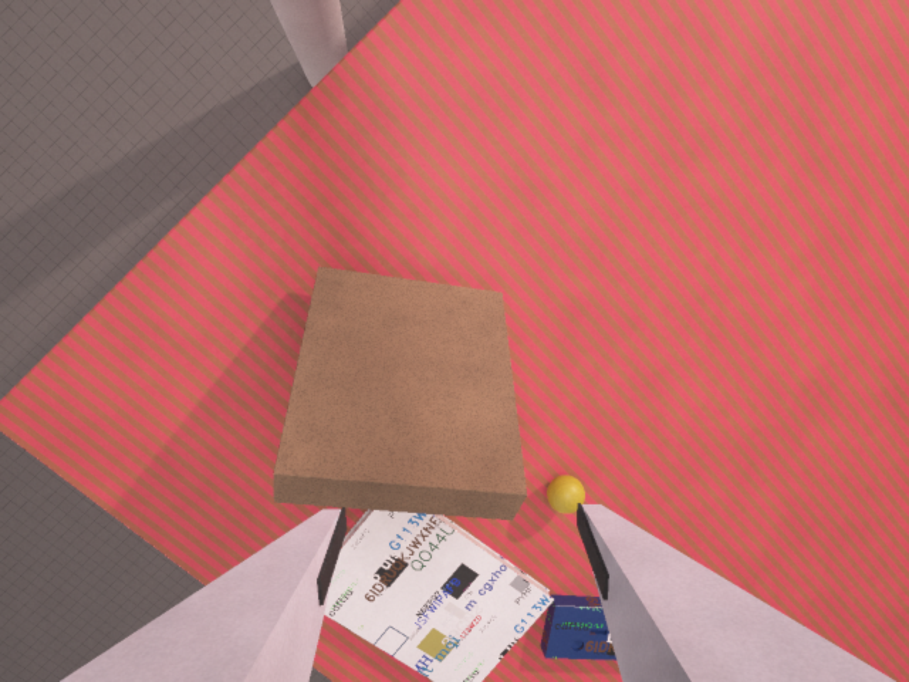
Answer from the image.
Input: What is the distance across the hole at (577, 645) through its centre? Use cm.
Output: 1.4 cm.
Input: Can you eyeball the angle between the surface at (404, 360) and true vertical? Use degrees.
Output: 34°.
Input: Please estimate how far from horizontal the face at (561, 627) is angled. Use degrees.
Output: 0°.
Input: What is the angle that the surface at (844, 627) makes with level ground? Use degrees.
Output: 0°.
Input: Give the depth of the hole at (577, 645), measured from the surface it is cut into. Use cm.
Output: 0.4 cm.
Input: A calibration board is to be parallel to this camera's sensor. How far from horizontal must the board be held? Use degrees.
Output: 14°.
